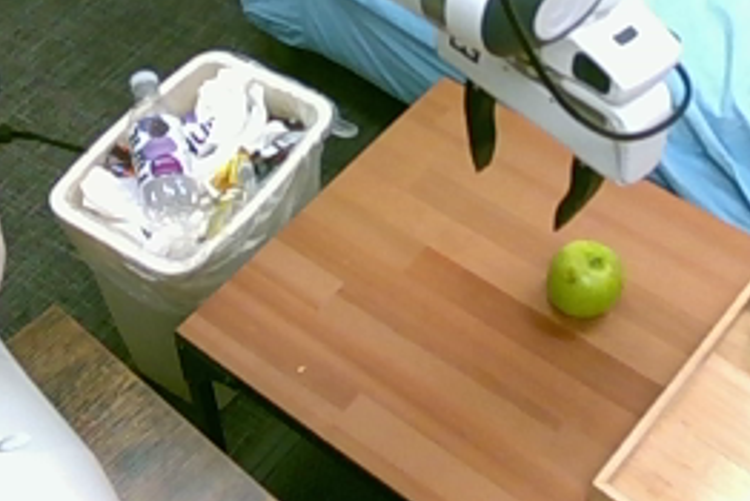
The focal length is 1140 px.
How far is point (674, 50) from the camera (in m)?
0.77
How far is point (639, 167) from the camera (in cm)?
79.9
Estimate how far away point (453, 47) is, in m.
0.90
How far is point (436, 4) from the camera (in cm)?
68.6
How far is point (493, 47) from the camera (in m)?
0.68
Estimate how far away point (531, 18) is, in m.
0.66
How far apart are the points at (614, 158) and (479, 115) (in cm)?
14.8
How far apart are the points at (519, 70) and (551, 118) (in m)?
0.04
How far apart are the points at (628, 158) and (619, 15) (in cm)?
9.9
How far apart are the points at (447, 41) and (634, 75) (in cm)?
18.7
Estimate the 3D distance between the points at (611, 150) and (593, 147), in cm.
1.6
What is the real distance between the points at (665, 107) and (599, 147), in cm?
5.5
